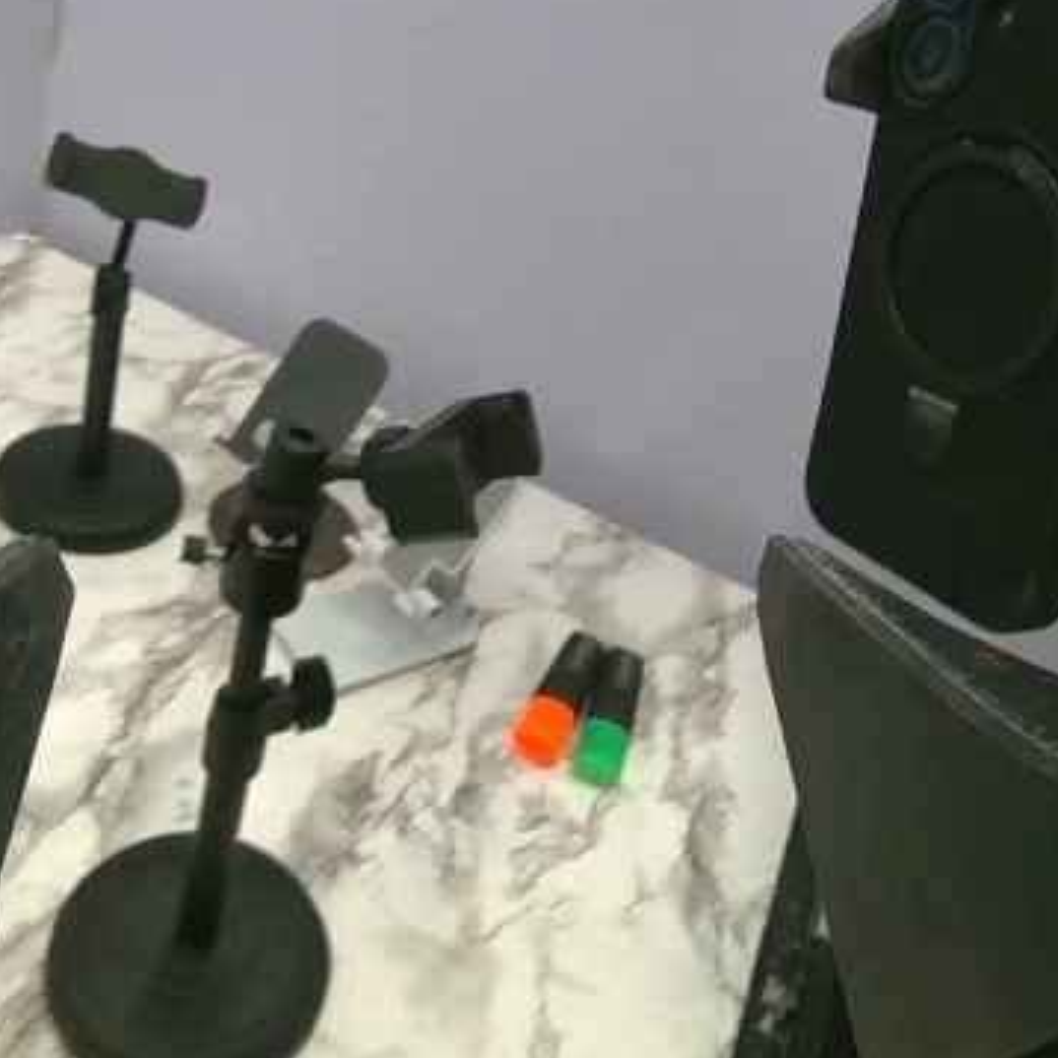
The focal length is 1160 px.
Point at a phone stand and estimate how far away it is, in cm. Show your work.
Position in the image: (90, 486)
Endpoints: (76, 551), (147, 156)
Span in pixels = √((147 − 76)² + (551 − 156)²) = 401 px
True span ≈ 22.5 cm
Depth = focal length × true span / span in pixels = 1160 × 22.5 / 401 = 65.1 cm
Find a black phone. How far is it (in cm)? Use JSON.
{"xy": [1024, 190], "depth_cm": 23.1}
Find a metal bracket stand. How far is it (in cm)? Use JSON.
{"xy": [400, 613], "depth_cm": 68.7}
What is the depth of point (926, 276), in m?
0.25
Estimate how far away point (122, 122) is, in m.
0.92
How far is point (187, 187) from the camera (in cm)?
58.8
